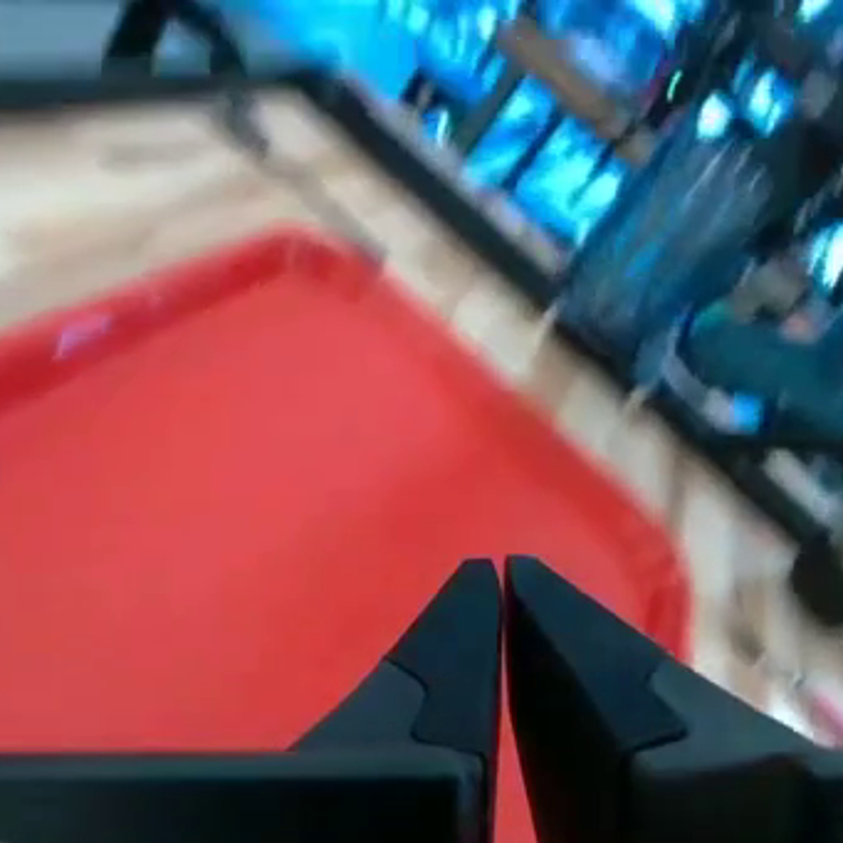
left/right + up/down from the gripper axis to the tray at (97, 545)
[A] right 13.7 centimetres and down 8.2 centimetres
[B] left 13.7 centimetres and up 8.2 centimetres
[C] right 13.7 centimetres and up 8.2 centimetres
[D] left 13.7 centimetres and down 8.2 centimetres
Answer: D
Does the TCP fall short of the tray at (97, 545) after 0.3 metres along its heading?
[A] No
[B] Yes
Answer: A
